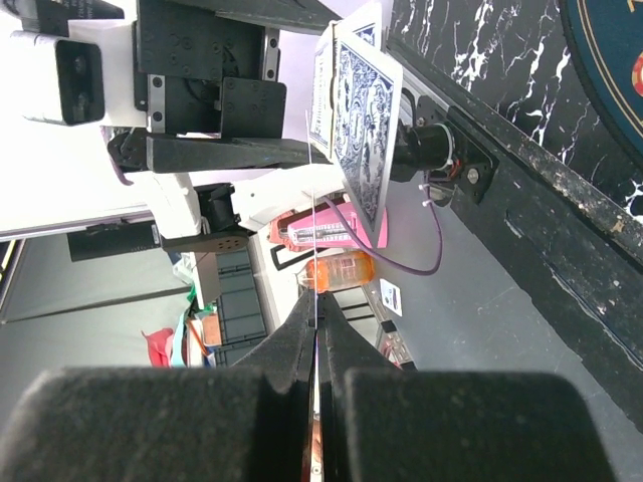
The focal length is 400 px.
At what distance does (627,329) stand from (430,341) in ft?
1.316

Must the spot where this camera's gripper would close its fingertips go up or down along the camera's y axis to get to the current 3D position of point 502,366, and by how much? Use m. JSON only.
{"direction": "down", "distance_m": 0.145}

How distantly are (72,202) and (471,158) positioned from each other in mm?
733

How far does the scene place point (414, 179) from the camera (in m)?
0.686

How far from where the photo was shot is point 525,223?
1.479 ft

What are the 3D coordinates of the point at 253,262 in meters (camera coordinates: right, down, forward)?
(-0.519, 0.133, 3.002)

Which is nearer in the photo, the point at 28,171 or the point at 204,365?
the point at 28,171

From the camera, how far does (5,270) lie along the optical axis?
3.323m

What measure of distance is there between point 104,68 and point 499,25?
1.350 feet

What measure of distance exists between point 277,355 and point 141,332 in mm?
3261

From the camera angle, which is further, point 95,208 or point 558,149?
point 95,208

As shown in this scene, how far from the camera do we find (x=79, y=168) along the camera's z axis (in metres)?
0.720

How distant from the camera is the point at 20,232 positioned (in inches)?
31.18

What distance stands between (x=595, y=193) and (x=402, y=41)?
0.423 m

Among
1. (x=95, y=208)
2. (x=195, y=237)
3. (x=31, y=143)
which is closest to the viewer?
(x=195, y=237)

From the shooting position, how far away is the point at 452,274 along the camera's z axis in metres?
0.618

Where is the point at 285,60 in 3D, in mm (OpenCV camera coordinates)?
(-67, -339, 721)

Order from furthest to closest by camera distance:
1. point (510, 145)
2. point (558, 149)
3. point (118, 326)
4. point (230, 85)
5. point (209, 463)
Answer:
point (118, 326) > point (510, 145) > point (558, 149) > point (230, 85) > point (209, 463)

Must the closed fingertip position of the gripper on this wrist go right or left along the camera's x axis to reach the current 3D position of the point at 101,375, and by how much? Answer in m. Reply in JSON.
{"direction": "left", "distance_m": 0.017}

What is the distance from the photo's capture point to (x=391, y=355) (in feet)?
3.011

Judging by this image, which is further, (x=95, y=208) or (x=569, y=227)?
(x=95, y=208)

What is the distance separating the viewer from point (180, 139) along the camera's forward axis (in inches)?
9.32

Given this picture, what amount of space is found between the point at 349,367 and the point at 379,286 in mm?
871

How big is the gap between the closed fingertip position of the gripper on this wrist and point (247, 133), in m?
0.164

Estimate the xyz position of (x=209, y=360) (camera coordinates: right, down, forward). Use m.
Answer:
(-0.709, 0.731, 2.477)

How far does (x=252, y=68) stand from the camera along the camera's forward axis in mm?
259

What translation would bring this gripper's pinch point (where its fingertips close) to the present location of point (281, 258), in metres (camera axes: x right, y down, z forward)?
(-0.208, 0.051, 1.914)
